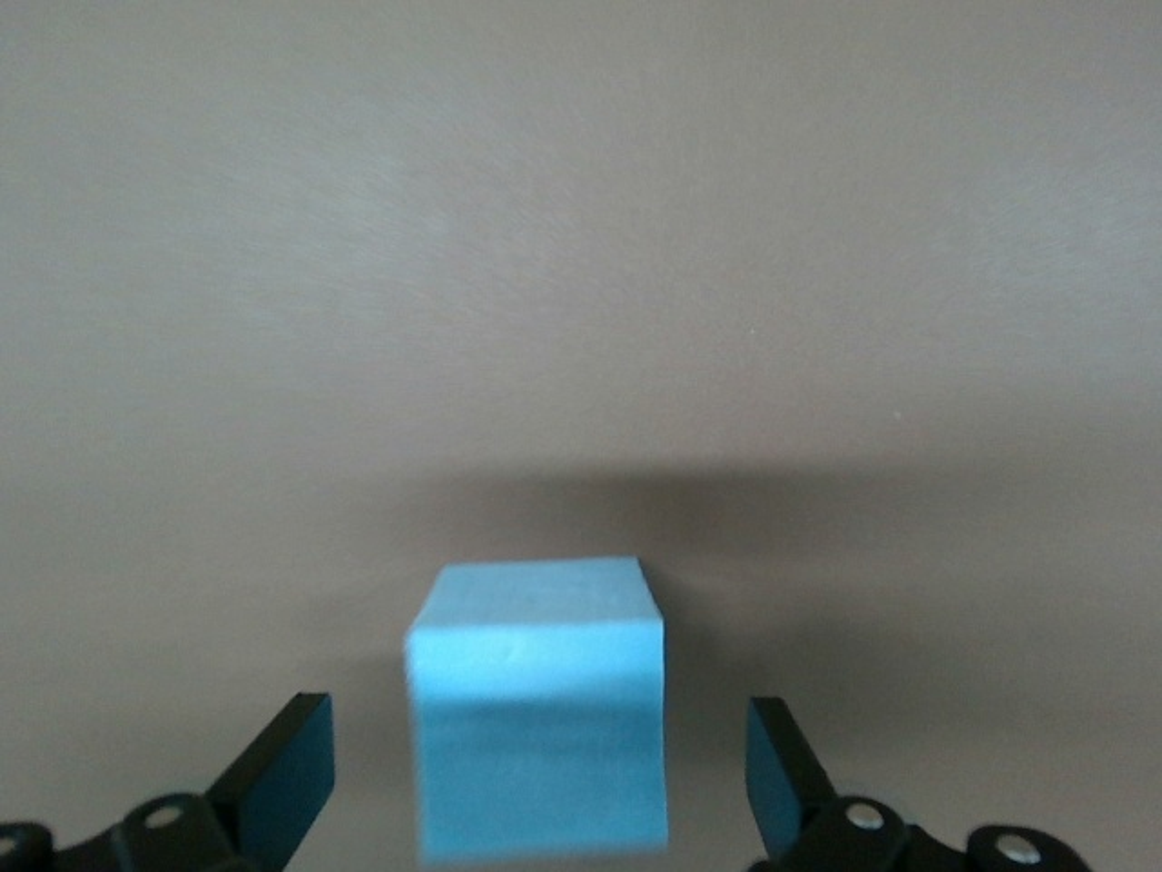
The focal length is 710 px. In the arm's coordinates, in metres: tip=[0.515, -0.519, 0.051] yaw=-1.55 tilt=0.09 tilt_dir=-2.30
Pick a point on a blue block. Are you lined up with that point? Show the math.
Blue block: pixel (538, 716)
Where the gripper would land: (542, 710)
Offset right in the image ≈ -0.001 m
Offset up in the image ≈ 0.007 m
Image right, in the arm's axes = (cos(yaw), sin(yaw)) = (cos(-1.55), sin(-1.55)) = (0.021, -1.000)
Image up, in the arm's axes = (-sin(yaw), cos(yaw)) = (1.000, 0.021)
Move = offset right × image right + offset up × image up = -0.001 × (0.021, -1.000) + 0.007 × (1.000, 0.021) = (0.007, 0.001) m
Target = tip + move = (0.515, -0.519) + (0.007, 0.001) = (0.522, -0.518) m
Distance to move = √(0.007² + 0.001²) = 0.007 m
Lined up (within 0.02 m)? 0.007 < 0.02, so yes
